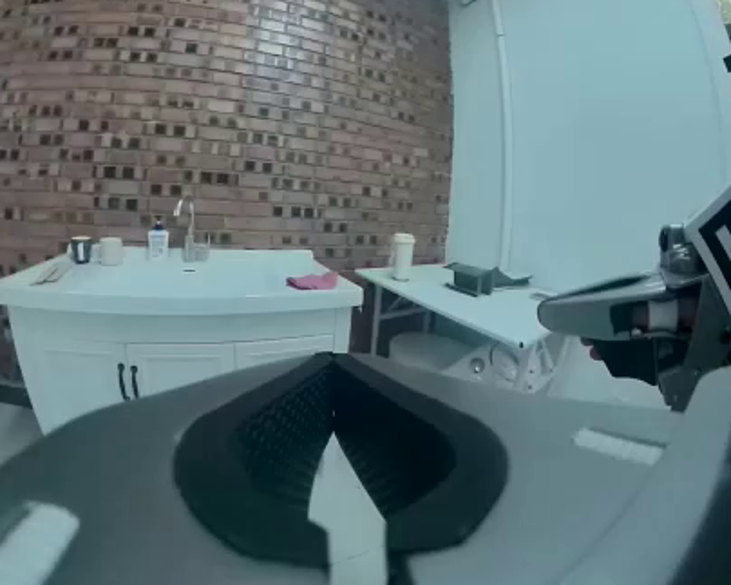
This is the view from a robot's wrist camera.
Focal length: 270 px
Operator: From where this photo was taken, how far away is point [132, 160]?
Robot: 72.5 cm
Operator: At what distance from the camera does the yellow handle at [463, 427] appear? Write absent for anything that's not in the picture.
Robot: absent
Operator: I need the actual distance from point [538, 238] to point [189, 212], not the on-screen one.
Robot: 149.1 cm
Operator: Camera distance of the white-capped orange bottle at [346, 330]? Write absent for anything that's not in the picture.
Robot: absent
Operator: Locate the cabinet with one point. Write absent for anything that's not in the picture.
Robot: [180, 328]
